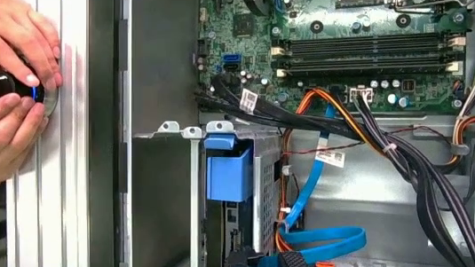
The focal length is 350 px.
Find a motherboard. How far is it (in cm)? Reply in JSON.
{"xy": [304, 11], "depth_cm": 33.5}
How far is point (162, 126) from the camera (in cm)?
22.2
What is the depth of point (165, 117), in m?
0.29
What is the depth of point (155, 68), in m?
0.28
